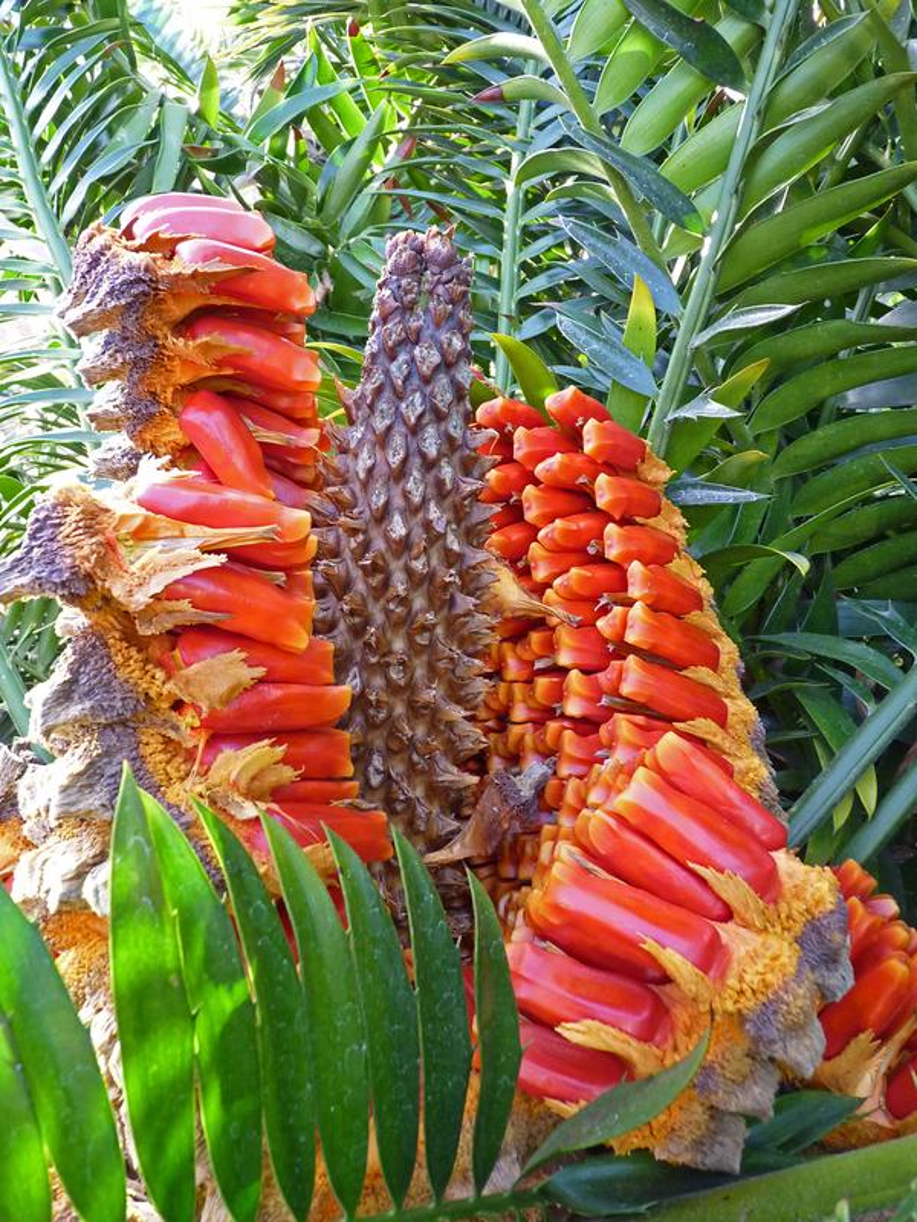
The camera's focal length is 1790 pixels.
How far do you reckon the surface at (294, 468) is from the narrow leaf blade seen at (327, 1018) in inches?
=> 7.8 inches
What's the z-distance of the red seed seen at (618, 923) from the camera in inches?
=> 20.6 inches
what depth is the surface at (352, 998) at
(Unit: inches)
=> 18.7 inches
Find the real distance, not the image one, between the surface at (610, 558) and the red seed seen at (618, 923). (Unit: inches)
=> 5.8 inches
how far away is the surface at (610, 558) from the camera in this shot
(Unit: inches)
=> 24.5 inches
